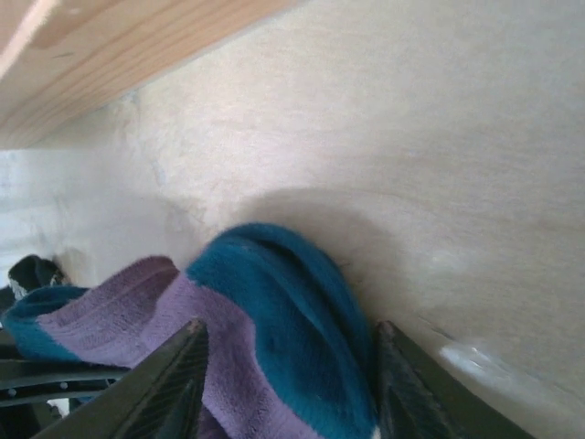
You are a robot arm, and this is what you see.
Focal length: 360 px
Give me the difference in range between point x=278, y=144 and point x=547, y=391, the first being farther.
37 mm.

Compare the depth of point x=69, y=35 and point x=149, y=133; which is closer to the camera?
Point x=69, y=35.

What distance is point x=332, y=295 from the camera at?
87 mm.

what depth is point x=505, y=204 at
71 mm.

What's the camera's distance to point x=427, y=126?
79 mm.

